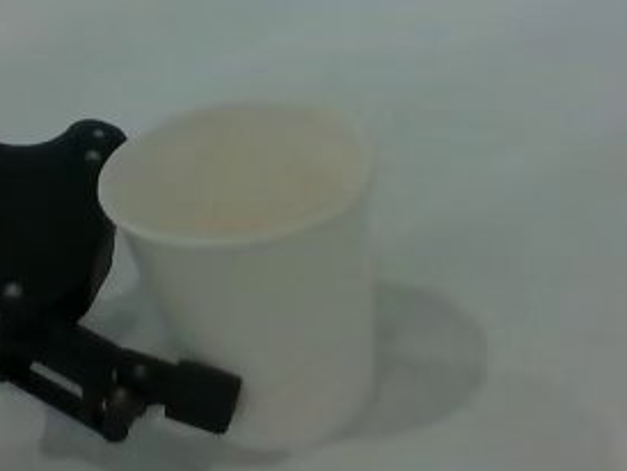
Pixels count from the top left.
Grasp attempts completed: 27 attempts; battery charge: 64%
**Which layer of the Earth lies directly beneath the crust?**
The mantle

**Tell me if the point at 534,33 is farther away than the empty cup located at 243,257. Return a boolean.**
true

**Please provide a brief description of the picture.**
A plain white cup stands on a pale surface, with a black mechanical gripper beside it at the left.

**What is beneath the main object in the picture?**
A plain, pale surface is beneath the cup.

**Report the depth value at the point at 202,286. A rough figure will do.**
14 inches

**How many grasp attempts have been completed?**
27 grasp attempts have been completed.

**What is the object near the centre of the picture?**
It is a plain white cup.

